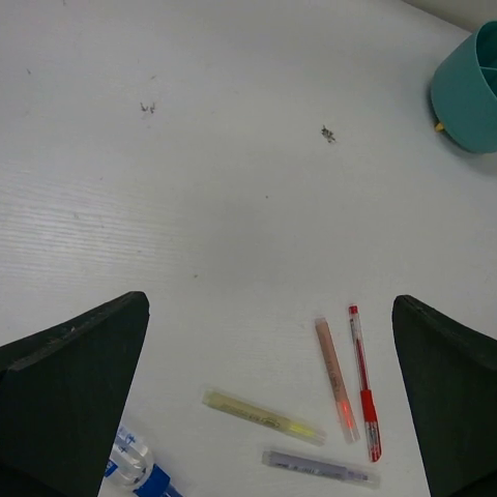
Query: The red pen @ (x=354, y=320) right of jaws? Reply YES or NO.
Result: YES.
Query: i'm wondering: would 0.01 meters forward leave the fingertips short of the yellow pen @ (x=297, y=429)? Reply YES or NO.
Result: YES.
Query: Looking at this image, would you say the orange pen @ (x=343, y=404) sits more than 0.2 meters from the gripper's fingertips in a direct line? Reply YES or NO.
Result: YES.
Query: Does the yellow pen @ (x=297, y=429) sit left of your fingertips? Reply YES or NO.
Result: NO.
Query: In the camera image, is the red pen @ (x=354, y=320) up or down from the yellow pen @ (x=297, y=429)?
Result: up
